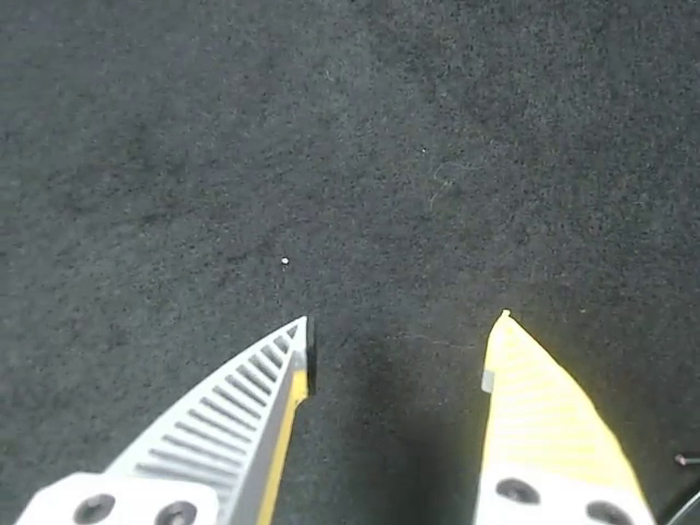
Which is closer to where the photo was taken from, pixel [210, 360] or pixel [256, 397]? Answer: Pixel [256, 397]
